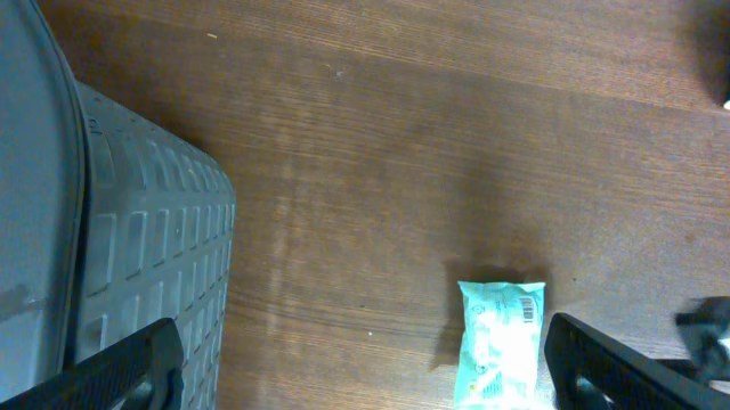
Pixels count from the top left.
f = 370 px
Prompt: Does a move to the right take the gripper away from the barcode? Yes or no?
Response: No.

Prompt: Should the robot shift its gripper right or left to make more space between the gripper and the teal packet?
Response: Left.

